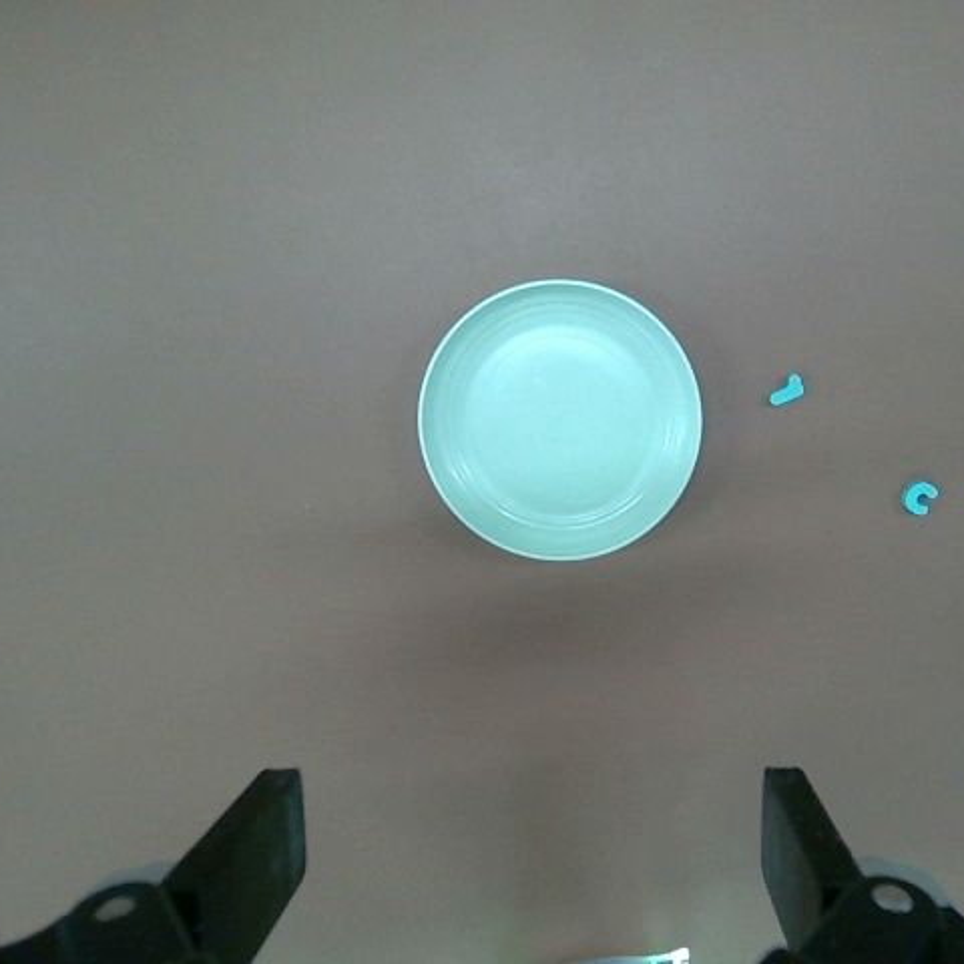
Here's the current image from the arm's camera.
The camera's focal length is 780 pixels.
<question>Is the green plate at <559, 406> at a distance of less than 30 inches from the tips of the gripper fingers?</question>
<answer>Yes</answer>
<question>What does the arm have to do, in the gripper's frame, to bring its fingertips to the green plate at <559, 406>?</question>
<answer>0.3 inches to the left; 3.4 inches up; 15.9 inches forward</answer>
